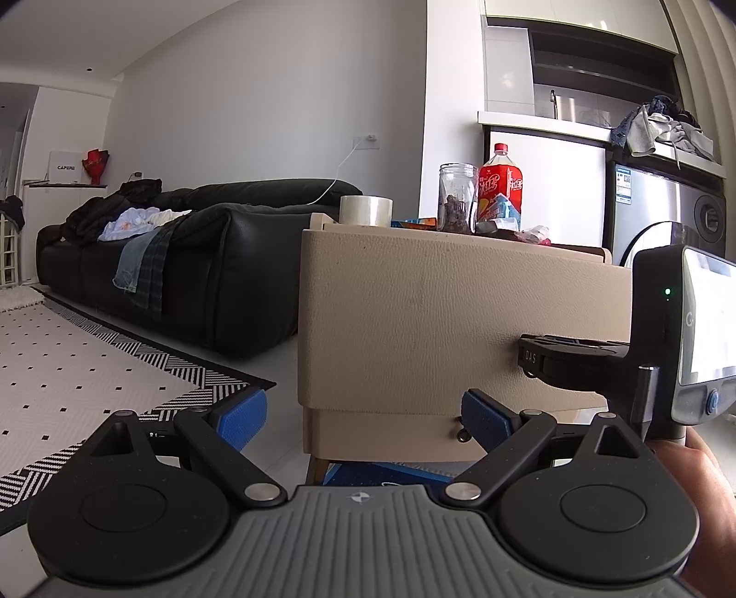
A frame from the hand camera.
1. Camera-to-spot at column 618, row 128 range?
about 0.91 m
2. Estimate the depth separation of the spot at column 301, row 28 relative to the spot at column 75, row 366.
about 1.04 m
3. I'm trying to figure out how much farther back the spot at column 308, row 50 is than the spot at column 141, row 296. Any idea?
about 0.77 m
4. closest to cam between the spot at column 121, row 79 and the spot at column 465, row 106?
the spot at column 465, row 106
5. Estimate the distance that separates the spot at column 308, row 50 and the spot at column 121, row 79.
about 3.05 m
